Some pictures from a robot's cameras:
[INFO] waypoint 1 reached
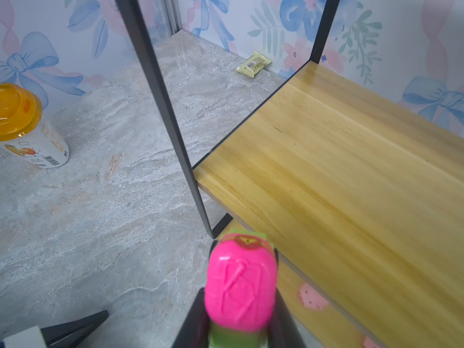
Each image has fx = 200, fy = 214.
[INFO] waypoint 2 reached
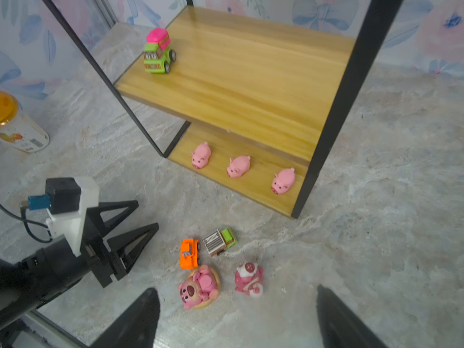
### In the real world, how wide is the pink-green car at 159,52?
Roughly 4.0 cm.

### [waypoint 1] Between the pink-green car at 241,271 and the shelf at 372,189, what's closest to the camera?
The pink-green car.

